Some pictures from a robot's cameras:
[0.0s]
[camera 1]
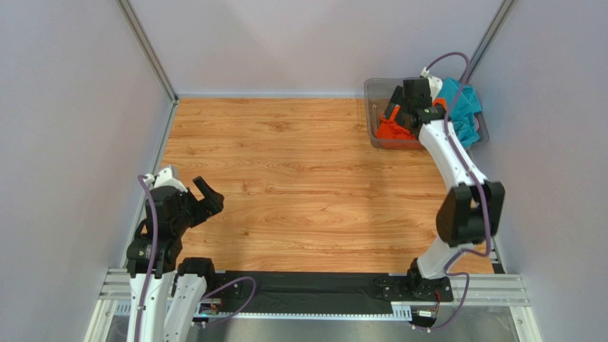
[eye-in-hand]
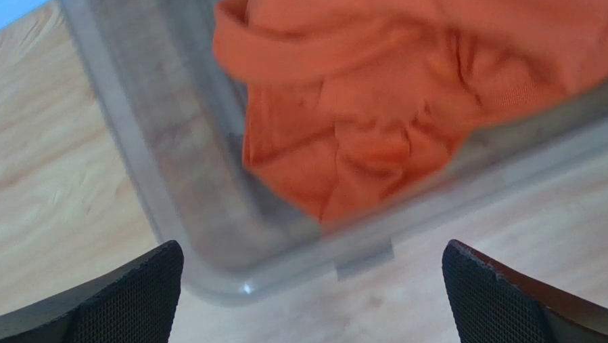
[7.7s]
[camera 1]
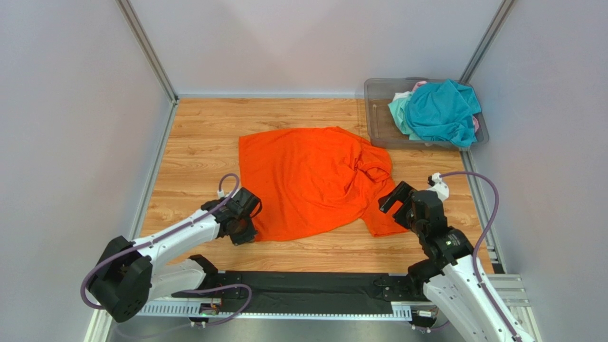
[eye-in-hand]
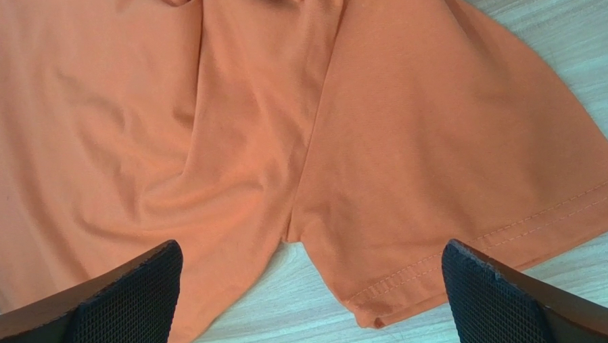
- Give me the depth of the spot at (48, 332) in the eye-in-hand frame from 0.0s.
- 3.0 inches or so.
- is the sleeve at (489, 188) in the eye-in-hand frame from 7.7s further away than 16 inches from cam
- no
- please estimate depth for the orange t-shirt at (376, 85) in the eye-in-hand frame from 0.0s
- That's 10.4 inches.
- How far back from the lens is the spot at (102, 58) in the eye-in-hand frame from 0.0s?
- That's 14.6 inches.
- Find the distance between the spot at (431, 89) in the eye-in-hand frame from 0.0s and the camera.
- Around 10.3 inches.
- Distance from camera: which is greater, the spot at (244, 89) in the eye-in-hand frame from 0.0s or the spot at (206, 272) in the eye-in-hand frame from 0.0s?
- I think the spot at (244, 89) in the eye-in-hand frame from 0.0s.
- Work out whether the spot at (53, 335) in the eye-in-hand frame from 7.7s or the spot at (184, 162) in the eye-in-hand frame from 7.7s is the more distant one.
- Probably the spot at (184, 162) in the eye-in-hand frame from 7.7s.
